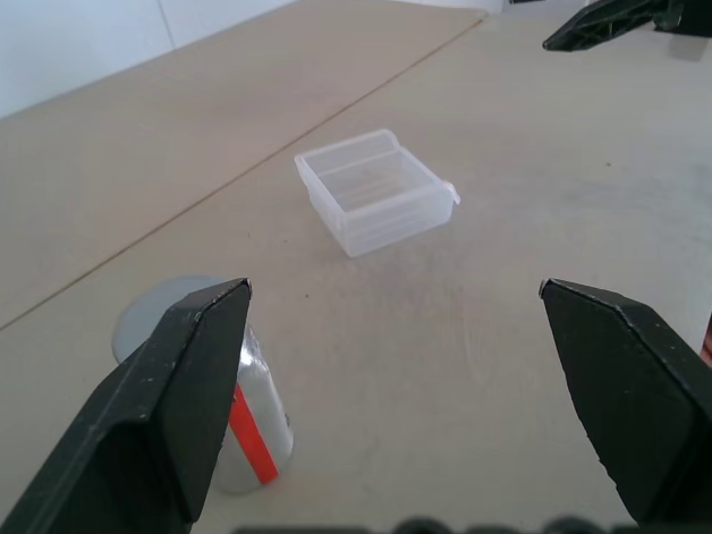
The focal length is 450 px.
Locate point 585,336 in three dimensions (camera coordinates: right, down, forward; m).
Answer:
(0.044, 0.013, 0.085)

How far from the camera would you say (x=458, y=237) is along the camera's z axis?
35.6cm

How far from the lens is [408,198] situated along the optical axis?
0.339m

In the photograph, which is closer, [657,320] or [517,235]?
[657,320]

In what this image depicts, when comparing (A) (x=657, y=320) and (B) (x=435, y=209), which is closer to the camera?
(A) (x=657, y=320)

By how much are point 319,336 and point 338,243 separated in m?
0.092

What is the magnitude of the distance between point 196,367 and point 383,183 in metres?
0.344

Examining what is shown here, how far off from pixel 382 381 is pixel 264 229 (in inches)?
6.89

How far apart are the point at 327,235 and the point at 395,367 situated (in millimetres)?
137

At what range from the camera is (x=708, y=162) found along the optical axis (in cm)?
40.2

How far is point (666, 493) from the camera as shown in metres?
0.065

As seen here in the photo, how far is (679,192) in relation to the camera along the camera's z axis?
1.237 ft

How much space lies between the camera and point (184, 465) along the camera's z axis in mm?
66

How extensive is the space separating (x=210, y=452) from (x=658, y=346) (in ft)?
0.244

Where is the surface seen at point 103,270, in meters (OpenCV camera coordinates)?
(-0.206, 0.003, 0.361)

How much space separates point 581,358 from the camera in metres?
0.087

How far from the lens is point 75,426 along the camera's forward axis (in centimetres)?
5.8

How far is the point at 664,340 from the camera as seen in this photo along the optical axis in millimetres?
69

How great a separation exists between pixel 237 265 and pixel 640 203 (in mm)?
336

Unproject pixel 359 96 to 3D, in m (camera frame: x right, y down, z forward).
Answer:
(0.005, -0.208, 0.544)

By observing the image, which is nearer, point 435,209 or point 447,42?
point 435,209

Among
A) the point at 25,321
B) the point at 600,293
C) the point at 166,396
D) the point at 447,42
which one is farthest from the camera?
the point at 447,42

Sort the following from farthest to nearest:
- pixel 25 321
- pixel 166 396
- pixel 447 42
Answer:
pixel 447 42, pixel 25 321, pixel 166 396
